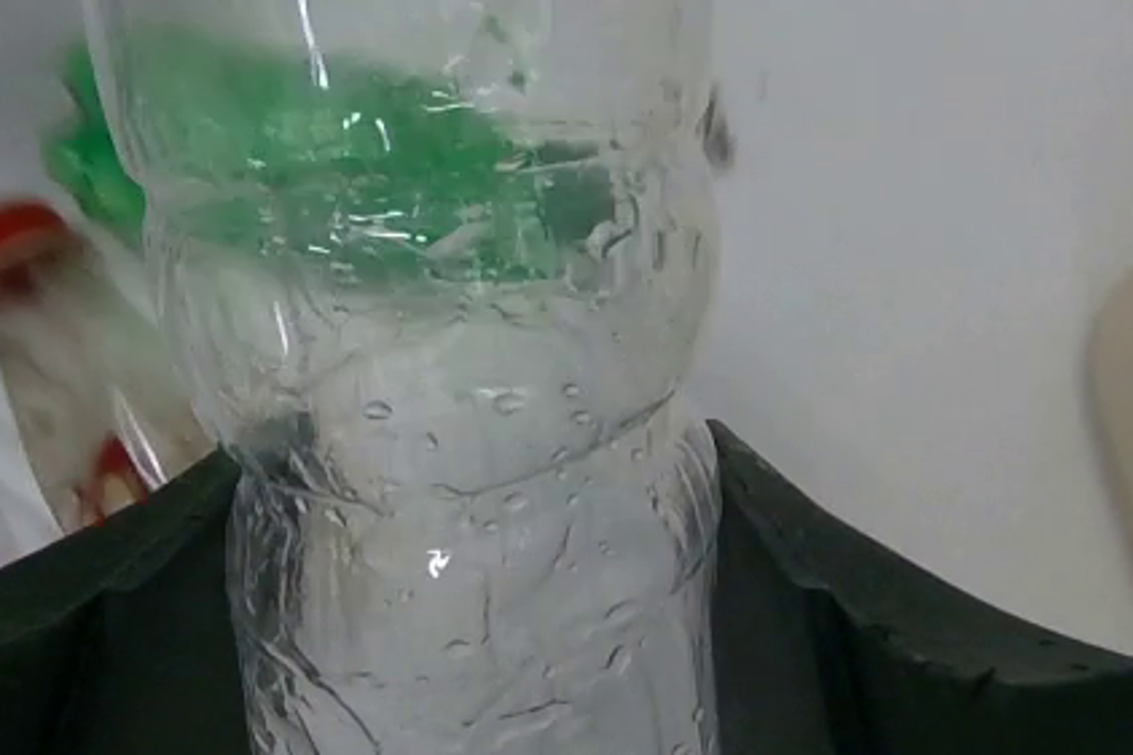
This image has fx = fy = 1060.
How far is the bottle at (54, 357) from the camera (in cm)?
29.4
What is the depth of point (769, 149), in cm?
33.3
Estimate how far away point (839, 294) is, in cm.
32.5
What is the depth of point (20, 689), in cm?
6.5
